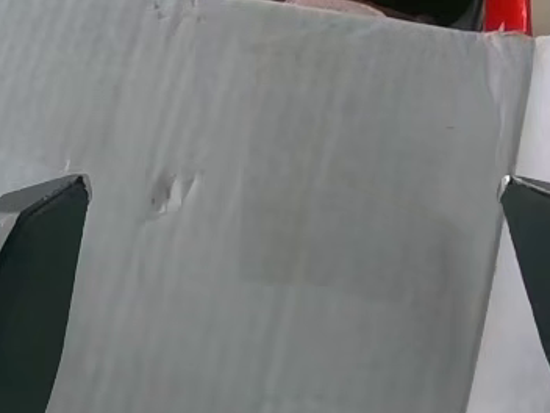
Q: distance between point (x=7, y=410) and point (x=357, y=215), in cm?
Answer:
5.8 centimeters
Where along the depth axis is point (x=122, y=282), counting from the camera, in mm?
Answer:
103 millimeters
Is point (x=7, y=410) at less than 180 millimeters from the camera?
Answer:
Yes
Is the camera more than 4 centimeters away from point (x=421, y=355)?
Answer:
Yes
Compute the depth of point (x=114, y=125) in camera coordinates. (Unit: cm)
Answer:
10.7 centimeters
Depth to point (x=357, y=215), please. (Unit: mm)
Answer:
102 millimeters
